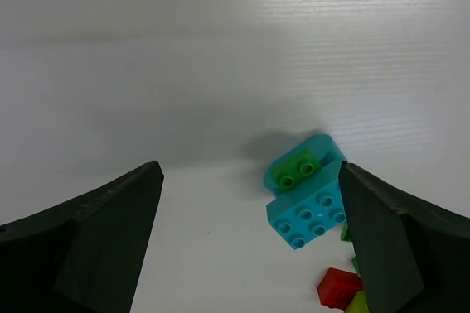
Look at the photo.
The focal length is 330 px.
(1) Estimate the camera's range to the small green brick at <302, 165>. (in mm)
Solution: 212
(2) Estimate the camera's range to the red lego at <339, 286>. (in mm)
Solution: 305
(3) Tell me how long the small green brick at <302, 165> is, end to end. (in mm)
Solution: 31
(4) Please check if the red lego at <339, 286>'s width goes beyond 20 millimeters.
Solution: yes
